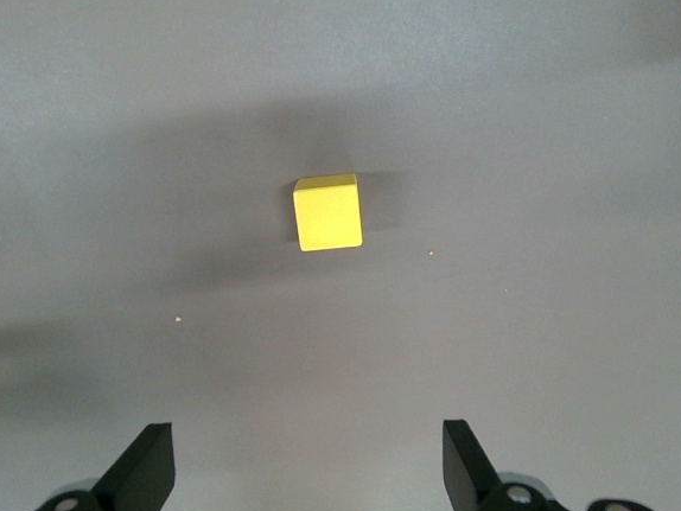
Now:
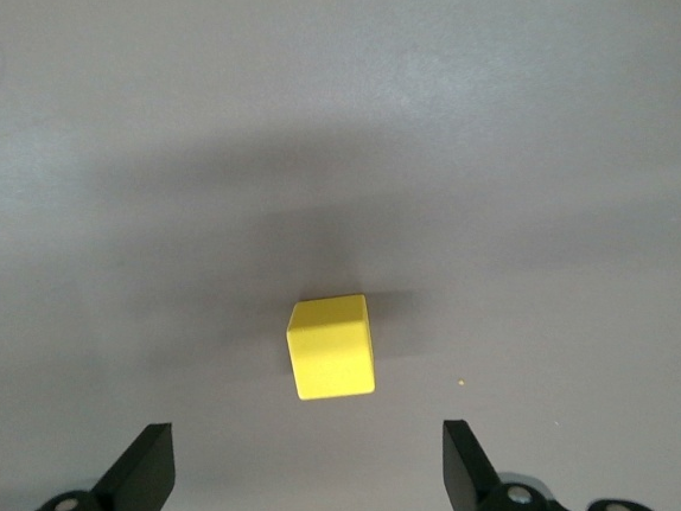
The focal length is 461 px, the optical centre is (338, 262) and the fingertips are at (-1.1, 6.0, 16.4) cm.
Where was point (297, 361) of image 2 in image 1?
[300, 215]
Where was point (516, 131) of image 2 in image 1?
[484, 37]
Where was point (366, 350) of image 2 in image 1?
[357, 210]
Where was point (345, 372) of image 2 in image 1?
[339, 227]
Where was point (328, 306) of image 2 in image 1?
[325, 178]
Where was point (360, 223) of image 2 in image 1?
[354, 112]
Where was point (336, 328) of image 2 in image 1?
[334, 190]
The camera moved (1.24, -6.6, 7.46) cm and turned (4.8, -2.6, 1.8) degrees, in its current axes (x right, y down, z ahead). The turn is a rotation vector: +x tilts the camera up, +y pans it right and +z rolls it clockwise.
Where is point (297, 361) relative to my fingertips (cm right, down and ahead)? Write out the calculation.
Match in image 1: (300, 215)
Lens distortion: small
Corrected for the turn = (300, 215) rotated by (-4.8, 2.6, -1.8) degrees = (320, 255)
Parallax in y = 255 - 361 = -106 px
Pixels from centre = 255 - 262 = -7 px
Depth = (focal length * move down - pixels from centre * move ahead) / parallax = (461 * (-6.6) - (-7) * 7.46) / (-106) = (-3042.6 - (-52.22)) / (-106) = -2990.38 / (-106) = 28.2 cm
Right of the camera = (x - centre x) * depth / focal length = (297 - 338) * 28.2 / 461 = -2.5 cm
Down from the camera = (y - centre y) * depth / focal length = (361 - 262) * 28.2 / 461 = 6.1 cm
Offset = (right, down, depth) - fingertips = (-2.5, 6.1, 28.2) - (-1.1, 6.0, 16.4) = (-1.4, 0.1, 11.8) cm
Between the fingers? no
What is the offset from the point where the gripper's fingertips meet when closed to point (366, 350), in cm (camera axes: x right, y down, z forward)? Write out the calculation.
Match in image 1: (357, 210)
Lens distortion: small
Corrected for the turn = (357, 210) rotated by (-4.8, 2.6, -1.8) degrees = (377, 248)
Parallax in y = 248 - 350 = -102 px
Pixels from centre = 248 - 262 = -14 px
Depth = (focal length * move down - pixels from centre * move ahead) / parallax = (461 * (-6.6) - (-14) * 7.46) / (-102) = (-3042.6 - (-104.44)) / (-102) = -2938.16 / (-102) = 28.8 cm
Right of the camera = (x - centre x) * depth / focal length = (366 - 338) * 28.8 / 461 = 1.7 cm
Down from the camera = (y - centre y) * depth / focal length = (350 - 262) * 28.8 / 461 = 5.5 cm
Offset = (right, down, depth) - fingertips = (1.7, 5.5, 28.8) - (-1.1, 6.0, 16.4) = (2.8, -0.5, 12.4) cm
Between the fingers? no
